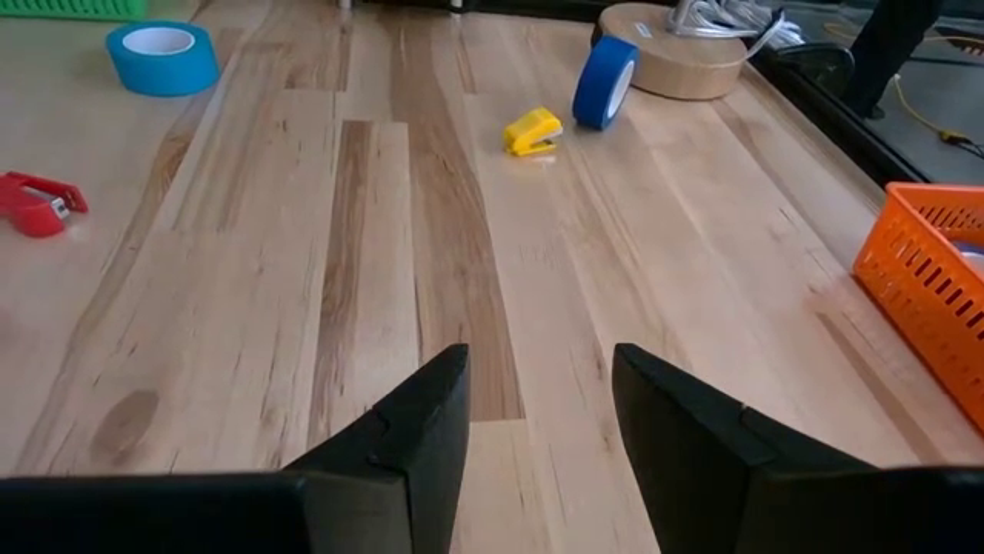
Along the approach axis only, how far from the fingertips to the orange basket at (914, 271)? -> ~157 mm
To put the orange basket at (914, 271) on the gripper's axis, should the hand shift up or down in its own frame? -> Down
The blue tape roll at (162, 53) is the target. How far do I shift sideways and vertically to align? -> Left by 232 mm, up by 79 mm
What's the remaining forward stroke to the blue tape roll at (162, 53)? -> ~254 mm
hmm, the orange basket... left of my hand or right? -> Right
